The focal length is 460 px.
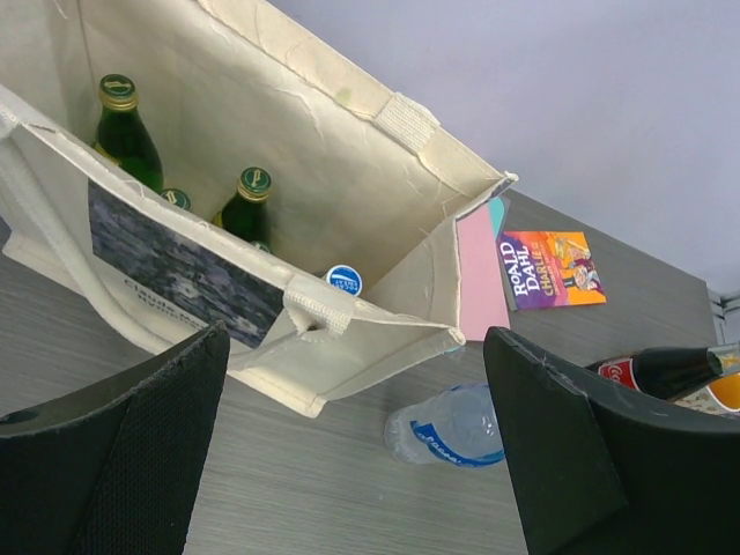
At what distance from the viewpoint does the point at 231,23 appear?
306mm

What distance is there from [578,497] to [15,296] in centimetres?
52.0

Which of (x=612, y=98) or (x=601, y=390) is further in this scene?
(x=612, y=98)

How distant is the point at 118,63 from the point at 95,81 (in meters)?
0.05

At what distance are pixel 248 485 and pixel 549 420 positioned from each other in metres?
0.42

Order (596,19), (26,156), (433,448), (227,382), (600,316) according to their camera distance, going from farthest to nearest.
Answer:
(600,316) → (596,19) → (227,382) → (433,448) → (26,156)

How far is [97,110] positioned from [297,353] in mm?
296

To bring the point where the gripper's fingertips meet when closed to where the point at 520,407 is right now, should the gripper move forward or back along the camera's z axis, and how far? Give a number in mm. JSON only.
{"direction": "back", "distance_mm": 32}

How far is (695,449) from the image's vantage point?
58mm

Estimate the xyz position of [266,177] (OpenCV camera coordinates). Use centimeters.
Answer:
(-8.8, -8.6, 38.2)

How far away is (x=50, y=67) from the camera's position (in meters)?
0.32

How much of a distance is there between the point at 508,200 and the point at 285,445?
0.53 metres

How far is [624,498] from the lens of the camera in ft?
0.24

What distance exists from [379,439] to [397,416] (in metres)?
0.04

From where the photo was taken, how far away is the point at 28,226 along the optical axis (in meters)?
0.41

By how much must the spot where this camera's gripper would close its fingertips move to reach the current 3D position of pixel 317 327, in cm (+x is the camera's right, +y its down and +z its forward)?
(-2.7, 0.8, 10.4)

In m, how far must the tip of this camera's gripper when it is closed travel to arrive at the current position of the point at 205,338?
0.05

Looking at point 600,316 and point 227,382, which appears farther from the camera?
point 600,316

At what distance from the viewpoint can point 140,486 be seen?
0.289 feet

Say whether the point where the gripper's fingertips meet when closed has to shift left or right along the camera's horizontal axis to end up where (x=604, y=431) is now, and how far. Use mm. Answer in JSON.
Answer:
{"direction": "right", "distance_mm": 44}

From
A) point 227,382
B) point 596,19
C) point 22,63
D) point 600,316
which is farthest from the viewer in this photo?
point 600,316

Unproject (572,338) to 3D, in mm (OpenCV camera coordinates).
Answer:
(313, 91, 702)

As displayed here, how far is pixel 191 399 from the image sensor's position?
115mm

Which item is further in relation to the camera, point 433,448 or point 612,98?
point 612,98

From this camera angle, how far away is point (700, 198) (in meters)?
0.73

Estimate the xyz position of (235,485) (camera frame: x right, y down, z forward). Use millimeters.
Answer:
(-134, 203, 446)

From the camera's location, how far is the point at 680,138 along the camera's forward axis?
0.64m
